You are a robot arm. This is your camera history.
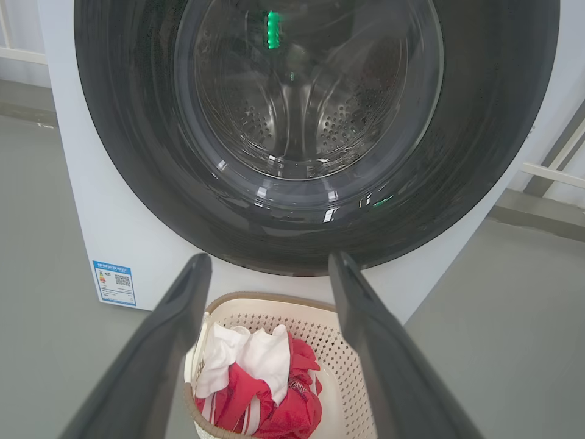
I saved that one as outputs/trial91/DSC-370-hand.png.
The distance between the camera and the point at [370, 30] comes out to 37.7 centimeters.
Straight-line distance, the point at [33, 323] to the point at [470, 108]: 80.0 centimeters.
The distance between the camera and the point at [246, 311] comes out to 54.6 centimeters.
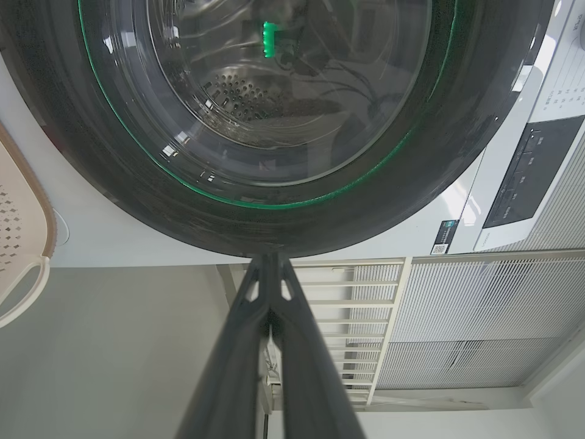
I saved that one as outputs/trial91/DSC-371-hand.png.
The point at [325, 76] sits 39.8 centimeters from the camera.
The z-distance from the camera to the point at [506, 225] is 53.3 centimeters.
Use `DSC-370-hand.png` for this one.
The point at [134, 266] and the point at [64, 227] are 37.1 centimeters apart.
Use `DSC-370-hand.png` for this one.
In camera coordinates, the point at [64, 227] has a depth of 71.2 centimeters.
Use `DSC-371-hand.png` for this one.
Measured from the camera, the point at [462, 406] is 237.8 centimeters away.
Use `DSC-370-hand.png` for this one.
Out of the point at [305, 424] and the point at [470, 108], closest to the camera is the point at [470, 108].
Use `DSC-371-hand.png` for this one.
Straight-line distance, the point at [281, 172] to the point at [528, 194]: 41.1 centimeters.
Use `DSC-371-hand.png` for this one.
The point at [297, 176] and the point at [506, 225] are 39.0 centimeters apart.
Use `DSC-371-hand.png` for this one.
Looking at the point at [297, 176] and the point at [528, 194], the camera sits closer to the point at [297, 176].
